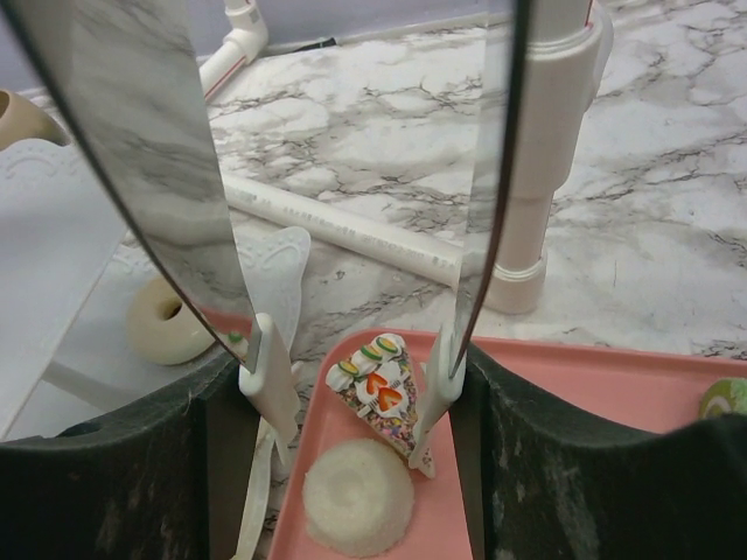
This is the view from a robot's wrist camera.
(1) Which way should the camera pan to push the beige mug further from the centre of the view, left or right?
Solution: Right
(2) Does a rightward nudge carry the beige mug toward the centre or away from the centre of the image?
Solution: Toward the centre
